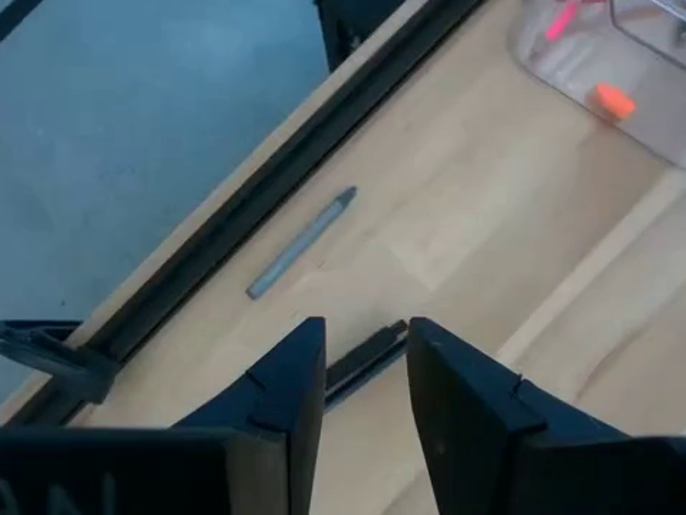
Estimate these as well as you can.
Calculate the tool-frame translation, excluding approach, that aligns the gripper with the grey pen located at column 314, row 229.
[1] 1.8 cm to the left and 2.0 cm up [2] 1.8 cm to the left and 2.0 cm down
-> [2]
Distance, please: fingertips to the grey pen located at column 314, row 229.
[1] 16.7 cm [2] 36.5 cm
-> [1]
